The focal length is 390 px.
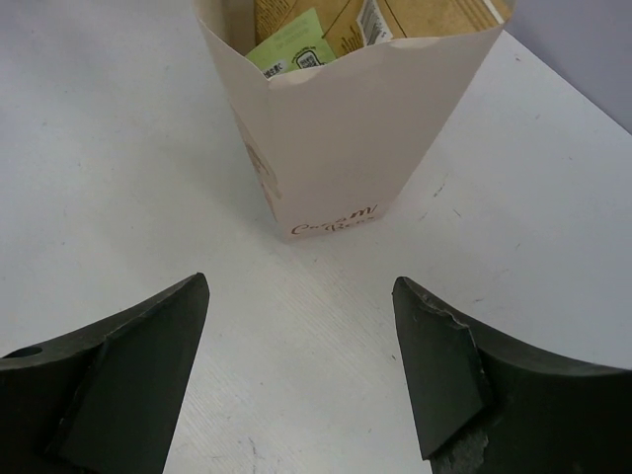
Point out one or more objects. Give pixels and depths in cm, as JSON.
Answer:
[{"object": "green packet", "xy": [285, 45], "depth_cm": 25.0}]

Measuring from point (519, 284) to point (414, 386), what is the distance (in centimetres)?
35.2

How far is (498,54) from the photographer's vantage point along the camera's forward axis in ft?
1.583

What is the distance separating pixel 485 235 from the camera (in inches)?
16.84

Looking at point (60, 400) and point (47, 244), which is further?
point (47, 244)

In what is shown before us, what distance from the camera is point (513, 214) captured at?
43.5 cm

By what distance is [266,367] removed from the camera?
0.386 meters

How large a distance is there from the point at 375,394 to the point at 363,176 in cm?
22.6

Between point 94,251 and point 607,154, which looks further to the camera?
point 607,154

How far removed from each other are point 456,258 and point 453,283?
0.094ft

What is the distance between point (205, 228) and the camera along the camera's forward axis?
415mm

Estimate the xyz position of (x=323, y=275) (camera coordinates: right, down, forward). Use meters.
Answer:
(0.007, 0.034, 0.409)

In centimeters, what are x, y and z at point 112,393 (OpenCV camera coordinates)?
(-4.3, 3.2, 8.0)

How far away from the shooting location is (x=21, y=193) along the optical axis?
16.32 inches

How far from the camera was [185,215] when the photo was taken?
0.417m

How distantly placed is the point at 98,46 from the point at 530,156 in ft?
1.745

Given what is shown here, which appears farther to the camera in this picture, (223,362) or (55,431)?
(223,362)

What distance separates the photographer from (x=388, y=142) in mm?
243
